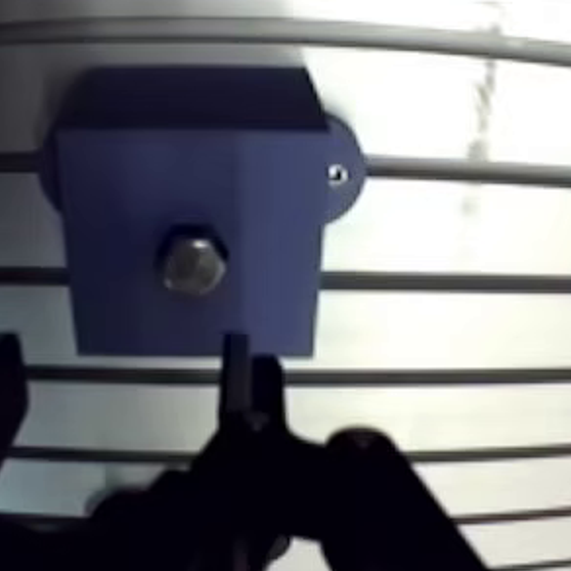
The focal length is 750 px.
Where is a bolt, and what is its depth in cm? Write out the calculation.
Position in the image: (190, 253)
Endpoints: (161, 264), (225, 264)
Size in pixels = 225 - 161 = 64 px
Physical size ≈ 1.8 cm
Distance = focal length · physical size / size in pixels = 750 · 1.8 / 64 = 21.1 cm
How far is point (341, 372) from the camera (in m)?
0.331
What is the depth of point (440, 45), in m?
0.256
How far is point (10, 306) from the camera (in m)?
0.304
